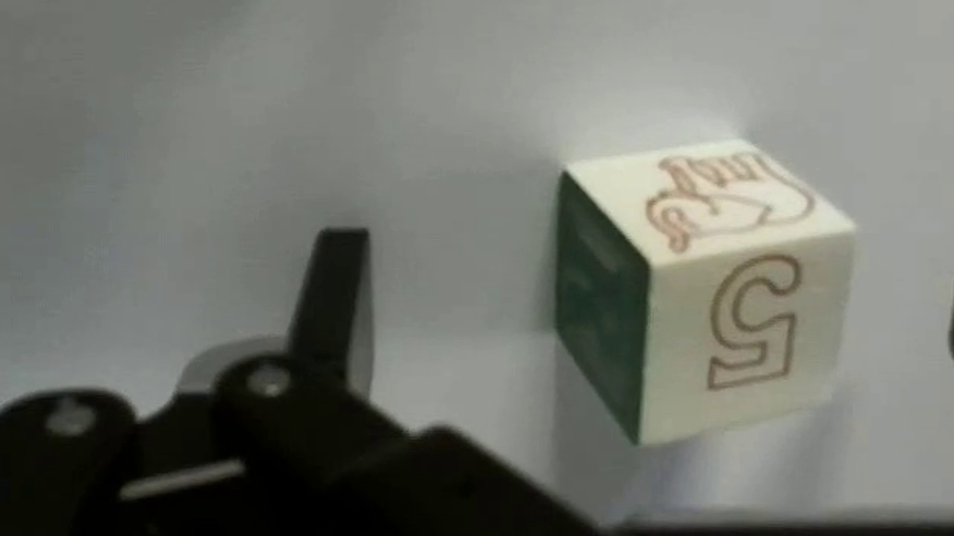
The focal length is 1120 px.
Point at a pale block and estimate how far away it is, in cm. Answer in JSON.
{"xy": [743, 320], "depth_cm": 14.7}
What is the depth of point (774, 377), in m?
0.15
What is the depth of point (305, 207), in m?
0.16
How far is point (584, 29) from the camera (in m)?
0.16
